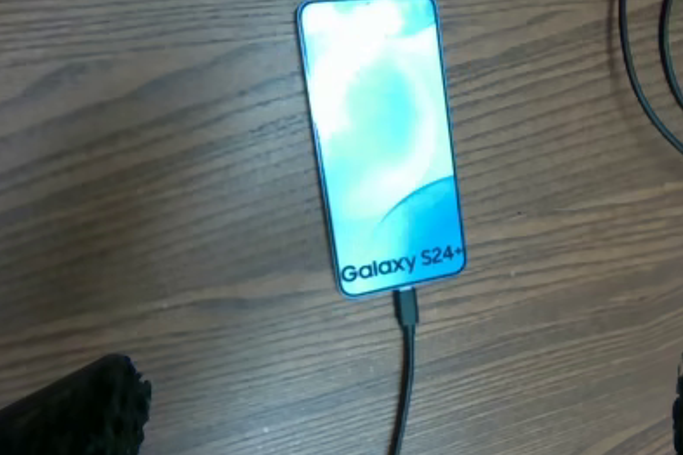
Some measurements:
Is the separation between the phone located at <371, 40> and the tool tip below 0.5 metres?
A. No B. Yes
B
